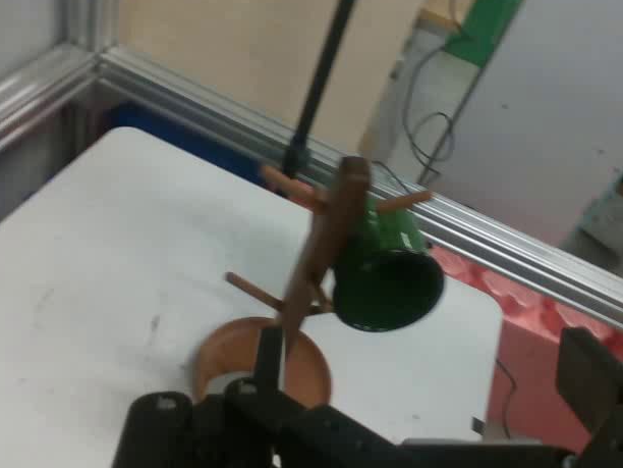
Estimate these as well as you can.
checking depth order, the surface at (x=11, y=237) or the surface at (x=616, y=158) nearer the camera? Should be the surface at (x=11, y=237).
Measured from the camera, is the surface at (x=212, y=261) farther than the surface at (x=83, y=81)? Write 1 for yes and 0 for no. 0
Tell me which of the surface at (x=302, y=259) and the surface at (x=555, y=104) sits nearer to the lens. The surface at (x=302, y=259) sits closer.
Quick check: how far is the surface at (x=302, y=259) from the surface at (x=83, y=81)? No need to be exact. That's roughly 0.67 metres.
If I'm looking through this camera, how far away is the surface at (x=307, y=241)? No need to be exact. That's 0.51 metres.
